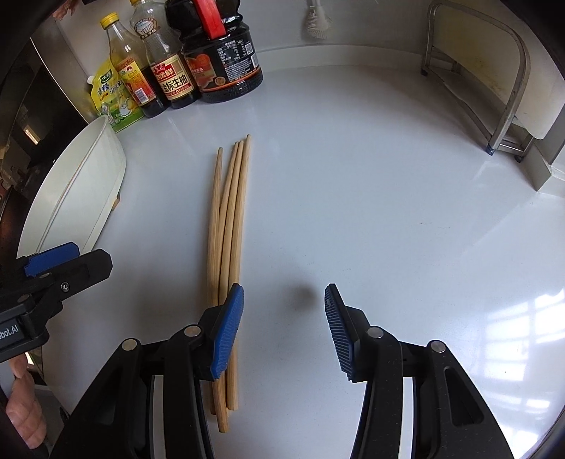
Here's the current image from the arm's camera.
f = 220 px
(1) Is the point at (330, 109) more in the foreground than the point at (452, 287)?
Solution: no
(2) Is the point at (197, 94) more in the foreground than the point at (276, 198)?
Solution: no
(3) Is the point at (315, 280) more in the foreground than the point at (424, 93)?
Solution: yes
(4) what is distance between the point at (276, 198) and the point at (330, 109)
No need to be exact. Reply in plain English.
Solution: Measured point to point, the point at (276, 198) and the point at (330, 109) are 14 centimetres apart.
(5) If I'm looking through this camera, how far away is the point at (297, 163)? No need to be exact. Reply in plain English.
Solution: Along the camera's viewing axis, the point at (297, 163) is 18 centimetres out.
